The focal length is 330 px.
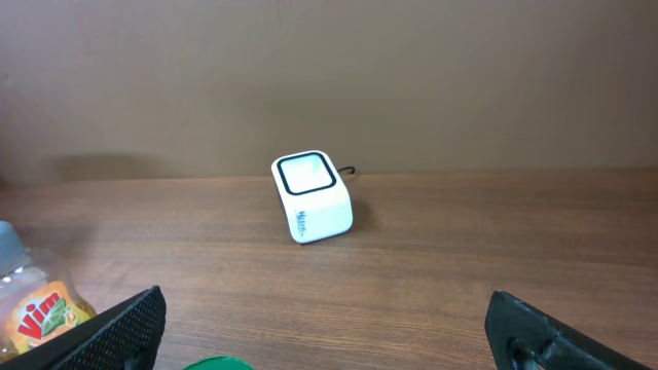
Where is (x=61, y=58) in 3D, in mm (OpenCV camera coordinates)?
(-530, -253, 661)

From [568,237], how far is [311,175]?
1.080 feet

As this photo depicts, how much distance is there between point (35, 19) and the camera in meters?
0.634

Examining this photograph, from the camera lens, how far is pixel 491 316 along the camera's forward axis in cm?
9.2

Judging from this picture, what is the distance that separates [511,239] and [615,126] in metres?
0.293

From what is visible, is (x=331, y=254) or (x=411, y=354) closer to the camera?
(x=411, y=354)

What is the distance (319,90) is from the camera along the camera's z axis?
583 millimetres

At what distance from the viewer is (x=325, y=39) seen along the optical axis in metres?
0.542

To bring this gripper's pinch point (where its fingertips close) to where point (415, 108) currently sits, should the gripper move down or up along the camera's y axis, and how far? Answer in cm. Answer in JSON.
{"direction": "up", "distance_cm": 16.3}

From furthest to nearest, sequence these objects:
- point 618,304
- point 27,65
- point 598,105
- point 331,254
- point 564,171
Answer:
point 27,65 → point 564,171 → point 598,105 → point 331,254 → point 618,304

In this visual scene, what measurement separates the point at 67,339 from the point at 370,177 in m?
0.568

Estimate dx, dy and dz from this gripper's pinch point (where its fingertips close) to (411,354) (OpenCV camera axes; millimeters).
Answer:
(74, 111, 189)

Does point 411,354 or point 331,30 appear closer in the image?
point 411,354

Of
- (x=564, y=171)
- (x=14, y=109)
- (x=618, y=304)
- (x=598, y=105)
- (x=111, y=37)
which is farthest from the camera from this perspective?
(x=14, y=109)

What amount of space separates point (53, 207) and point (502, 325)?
83.9 centimetres

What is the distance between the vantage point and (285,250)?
1.452ft

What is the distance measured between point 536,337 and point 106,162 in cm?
88.8

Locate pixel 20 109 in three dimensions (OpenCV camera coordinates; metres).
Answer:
(-0.686, -0.167, 0.741)

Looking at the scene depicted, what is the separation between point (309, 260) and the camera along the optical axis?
16.37 inches

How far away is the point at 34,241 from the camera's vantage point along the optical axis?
0.550 metres

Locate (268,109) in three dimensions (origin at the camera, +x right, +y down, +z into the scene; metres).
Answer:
(-0.106, -0.138, 0.619)

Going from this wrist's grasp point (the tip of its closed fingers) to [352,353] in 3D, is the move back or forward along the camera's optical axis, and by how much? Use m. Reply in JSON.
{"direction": "forward", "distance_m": 0.197}

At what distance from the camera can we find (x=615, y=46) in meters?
0.466

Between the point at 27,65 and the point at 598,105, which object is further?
the point at 27,65

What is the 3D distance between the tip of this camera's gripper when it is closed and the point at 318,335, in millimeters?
243

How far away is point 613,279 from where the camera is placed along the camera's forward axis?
330mm

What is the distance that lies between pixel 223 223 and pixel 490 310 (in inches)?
18.92
